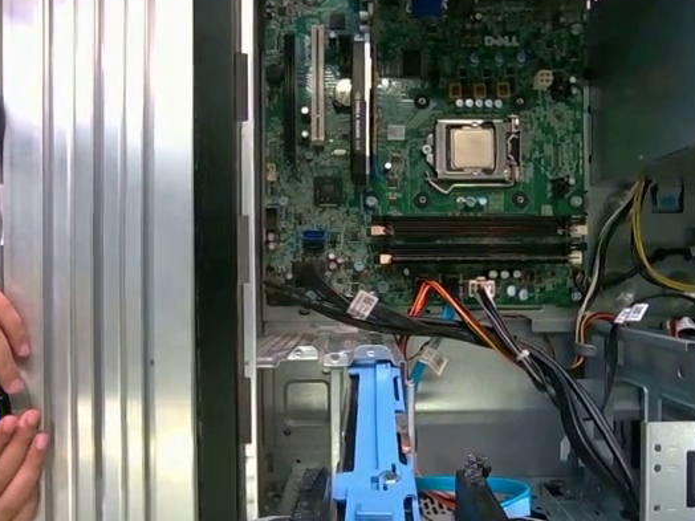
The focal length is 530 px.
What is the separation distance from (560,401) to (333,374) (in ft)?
0.51

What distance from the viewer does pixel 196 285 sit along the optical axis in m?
0.24

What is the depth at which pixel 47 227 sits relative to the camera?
0.42 m

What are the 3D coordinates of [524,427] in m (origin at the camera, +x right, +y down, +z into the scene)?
(0.142, 0.134, 0.411)

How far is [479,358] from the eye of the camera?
1.356ft

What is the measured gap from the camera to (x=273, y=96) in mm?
403

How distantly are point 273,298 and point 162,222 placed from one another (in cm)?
11.4

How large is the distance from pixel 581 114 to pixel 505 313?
6.43 inches

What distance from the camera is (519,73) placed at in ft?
1.31

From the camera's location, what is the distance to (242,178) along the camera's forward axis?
249mm

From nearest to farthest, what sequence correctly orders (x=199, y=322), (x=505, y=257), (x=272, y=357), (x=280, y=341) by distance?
1. (x=199, y=322)
2. (x=272, y=357)
3. (x=280, y=341)
4. (x=505, y=257)

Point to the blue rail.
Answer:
(374, 488)

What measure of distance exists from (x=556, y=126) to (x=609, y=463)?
0.805 ft

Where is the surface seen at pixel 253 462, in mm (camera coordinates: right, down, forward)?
(-45, 96, 247)

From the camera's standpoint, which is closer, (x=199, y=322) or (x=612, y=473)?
(x=199, y=322)

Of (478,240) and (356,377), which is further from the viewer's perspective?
(478,240)

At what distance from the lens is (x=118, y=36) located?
0.43 metres

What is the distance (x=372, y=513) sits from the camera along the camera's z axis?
0.433 ft
